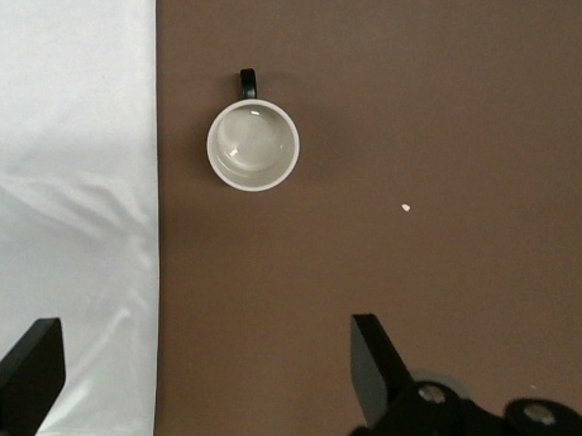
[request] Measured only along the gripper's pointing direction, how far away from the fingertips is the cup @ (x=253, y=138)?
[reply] Approximately 421 mm.
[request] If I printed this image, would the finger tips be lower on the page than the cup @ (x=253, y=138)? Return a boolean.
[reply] True.
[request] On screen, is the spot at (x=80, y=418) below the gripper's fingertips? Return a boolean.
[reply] True.
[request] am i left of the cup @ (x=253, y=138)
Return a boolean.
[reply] True
